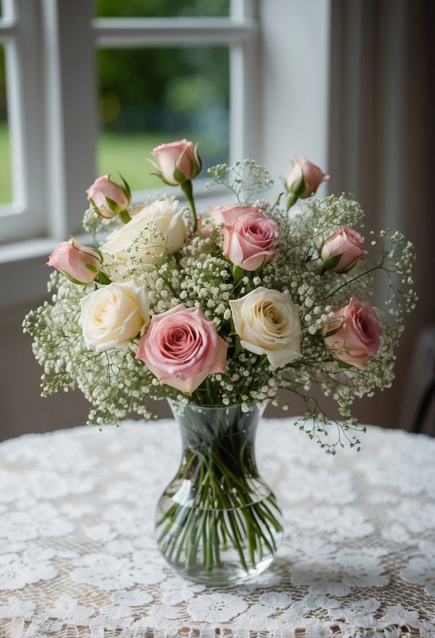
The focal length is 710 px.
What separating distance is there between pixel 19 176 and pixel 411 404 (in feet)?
4.51

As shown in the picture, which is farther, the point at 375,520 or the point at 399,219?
the point at 399,219

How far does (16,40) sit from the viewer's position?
1.75m

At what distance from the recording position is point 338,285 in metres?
1.00

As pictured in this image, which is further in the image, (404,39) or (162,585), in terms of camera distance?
(404,39)

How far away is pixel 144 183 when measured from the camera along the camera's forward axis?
12242 millimetres

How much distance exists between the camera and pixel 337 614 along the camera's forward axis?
894 millimetres

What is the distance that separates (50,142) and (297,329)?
4.08 feet

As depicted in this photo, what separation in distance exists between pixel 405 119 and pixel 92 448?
5.23 feet

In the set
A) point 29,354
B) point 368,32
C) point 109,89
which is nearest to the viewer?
point 29,354

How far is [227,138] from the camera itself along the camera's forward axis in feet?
8.89

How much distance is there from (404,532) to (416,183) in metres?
1.65

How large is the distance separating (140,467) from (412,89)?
1.68 m

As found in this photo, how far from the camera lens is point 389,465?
1.30m

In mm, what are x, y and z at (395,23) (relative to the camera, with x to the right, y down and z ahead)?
(560, -929, 2238)

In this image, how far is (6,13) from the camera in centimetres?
177

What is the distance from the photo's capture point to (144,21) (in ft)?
6.62

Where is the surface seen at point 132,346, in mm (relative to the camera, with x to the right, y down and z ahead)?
(-101, 32, 846)

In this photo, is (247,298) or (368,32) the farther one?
(368,32)

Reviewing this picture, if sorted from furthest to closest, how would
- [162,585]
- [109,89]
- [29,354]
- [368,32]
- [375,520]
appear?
[109,89] > [368,32] > [29,354] > [375,520] > [162,585]

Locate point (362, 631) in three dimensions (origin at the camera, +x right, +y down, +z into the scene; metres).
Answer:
(0.17, 0.38, 0.86)

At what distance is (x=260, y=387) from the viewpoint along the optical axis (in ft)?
2.80

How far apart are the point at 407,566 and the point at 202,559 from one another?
29cm
